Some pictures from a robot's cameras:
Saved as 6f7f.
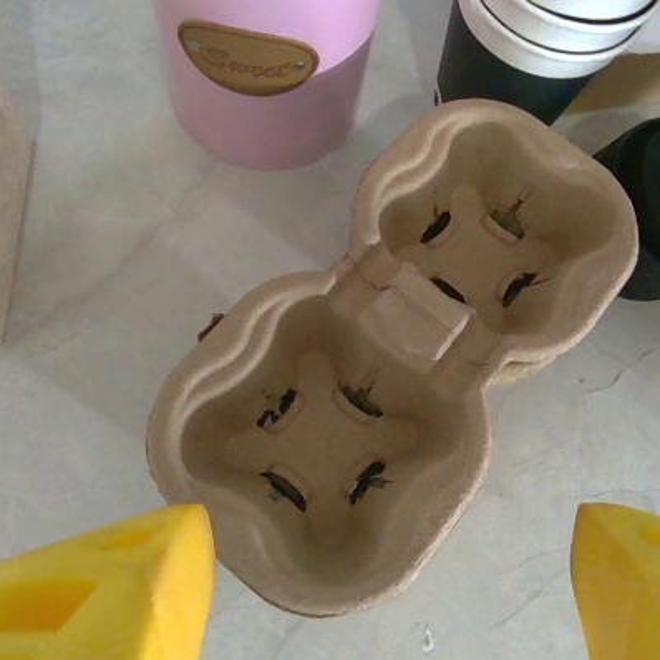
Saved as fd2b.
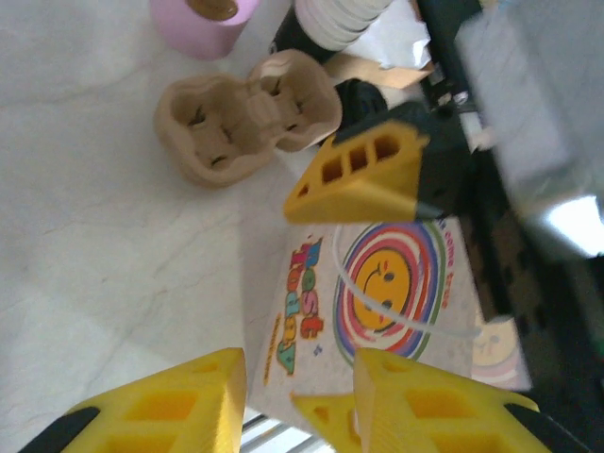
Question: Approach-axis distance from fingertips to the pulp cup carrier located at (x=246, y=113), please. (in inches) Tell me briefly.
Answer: Something like 12.6 inches.

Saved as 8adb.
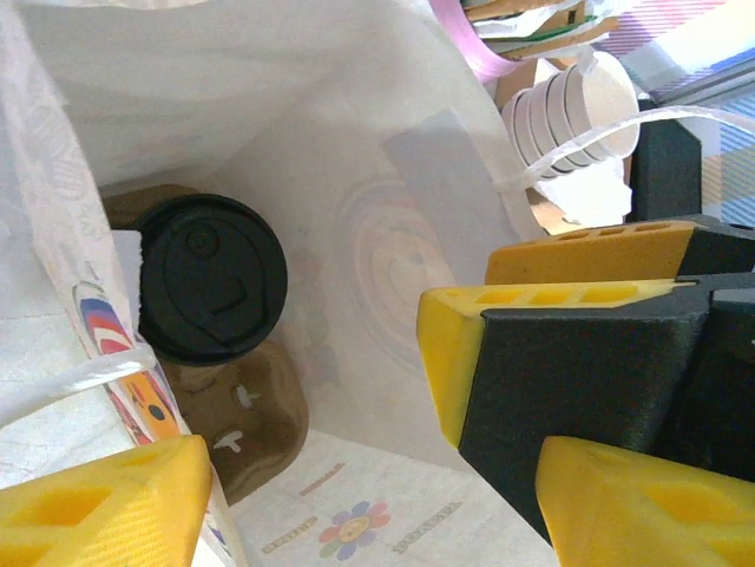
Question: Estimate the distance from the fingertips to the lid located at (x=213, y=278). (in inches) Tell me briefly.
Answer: I'd put it at 6.3 inches.

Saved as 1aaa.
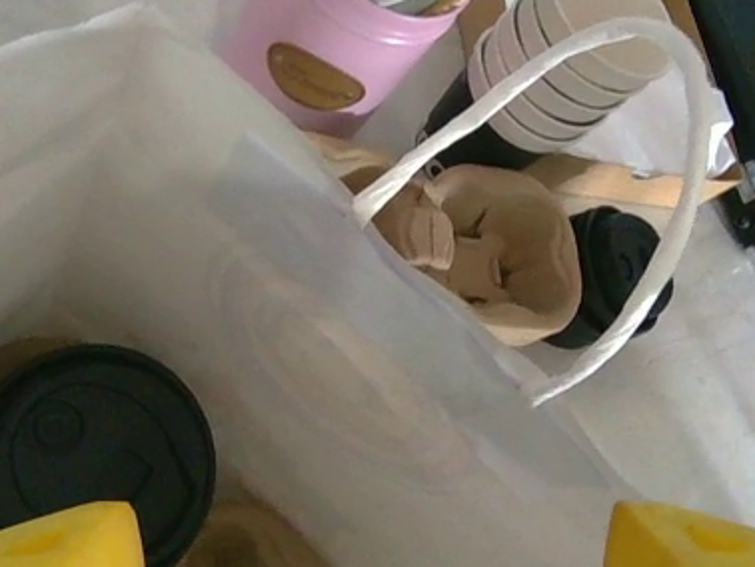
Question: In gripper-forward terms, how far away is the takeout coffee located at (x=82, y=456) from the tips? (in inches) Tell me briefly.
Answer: About 5.3 inches along the axis.

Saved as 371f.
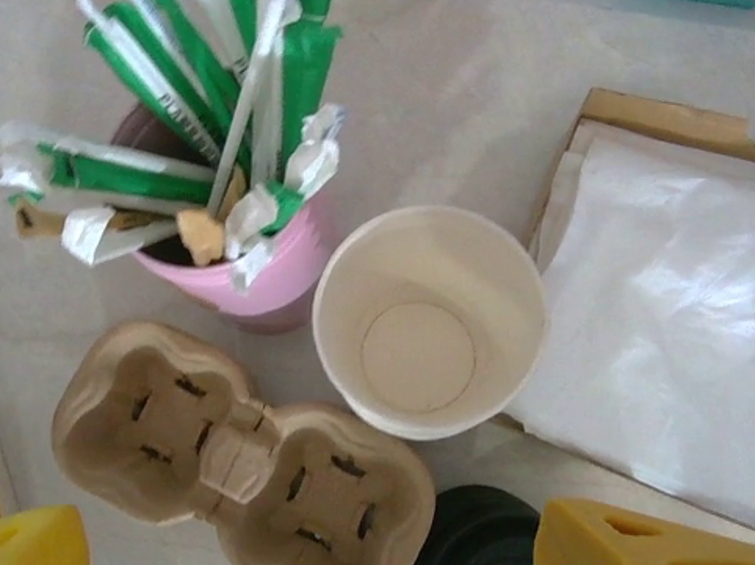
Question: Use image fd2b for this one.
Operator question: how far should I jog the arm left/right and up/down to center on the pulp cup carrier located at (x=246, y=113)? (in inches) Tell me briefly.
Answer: Shift 2.0 inches left and 0.5 inches up.

